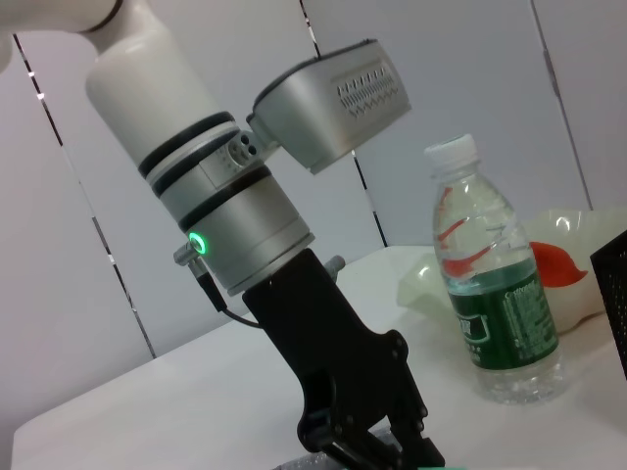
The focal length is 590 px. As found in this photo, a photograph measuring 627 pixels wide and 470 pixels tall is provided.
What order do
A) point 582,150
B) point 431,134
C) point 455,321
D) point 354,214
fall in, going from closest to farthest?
point 455,321, point 582,150, point 431,134, point 354,214

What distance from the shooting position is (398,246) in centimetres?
94.3

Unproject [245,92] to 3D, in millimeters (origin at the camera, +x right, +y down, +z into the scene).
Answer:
(-111, -215, 884)

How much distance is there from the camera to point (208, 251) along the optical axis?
30.8 cm

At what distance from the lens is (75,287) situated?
2.662 ft

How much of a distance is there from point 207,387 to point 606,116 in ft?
1.581

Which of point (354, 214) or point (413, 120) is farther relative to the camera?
point (354, 214)

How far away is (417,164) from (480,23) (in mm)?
225

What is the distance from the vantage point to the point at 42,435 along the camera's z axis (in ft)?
2.215

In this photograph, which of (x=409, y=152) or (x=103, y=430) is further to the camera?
(x=409, y=152)

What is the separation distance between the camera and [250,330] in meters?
0.790

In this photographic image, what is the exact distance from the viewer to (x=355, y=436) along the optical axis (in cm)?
29.1

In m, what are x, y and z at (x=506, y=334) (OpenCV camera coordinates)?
(0.118, 0.062, 0.378)

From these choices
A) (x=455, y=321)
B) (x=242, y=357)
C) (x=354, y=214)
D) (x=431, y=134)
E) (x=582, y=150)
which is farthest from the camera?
(x=354, y=214)

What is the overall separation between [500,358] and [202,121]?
238 millimetres

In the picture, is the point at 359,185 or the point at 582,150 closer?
the point at 582,150

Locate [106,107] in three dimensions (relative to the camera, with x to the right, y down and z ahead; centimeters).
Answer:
(-10.7, -6.5, 30.0)

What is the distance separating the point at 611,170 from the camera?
0.582 metres

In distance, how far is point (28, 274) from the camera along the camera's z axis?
0.789 meters

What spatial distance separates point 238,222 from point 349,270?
0.614 m

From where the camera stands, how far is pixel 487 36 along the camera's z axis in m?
0.644

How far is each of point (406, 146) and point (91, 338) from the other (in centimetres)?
50.9

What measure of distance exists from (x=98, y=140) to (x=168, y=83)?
0.568 meters
